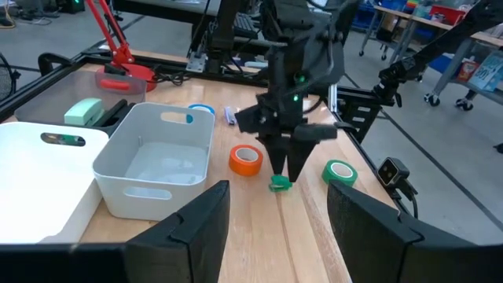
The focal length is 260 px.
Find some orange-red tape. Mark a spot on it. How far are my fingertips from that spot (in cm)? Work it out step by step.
Where the fingertips would meet: pixel (277, 188), depth ≈ 11.0 cm
Orange-red tape: pixel (245, 159), depth ≈ 47.8 cm
Forward = object depth - fingertip depth = 47.8 - 11.0 = 36.8 cm
Right of the fingertips ≈ -2.5 cm
Down from the fingertips ≈ 1.1 cm
Distance = sqrt(forward^2 + right^2 + down^2) = sqrt(36.8^2 + (-2.5)^2 + 1.1^2) = 36.9 cm
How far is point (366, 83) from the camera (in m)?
3.557
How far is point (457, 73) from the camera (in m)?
3.487
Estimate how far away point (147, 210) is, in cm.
32.9
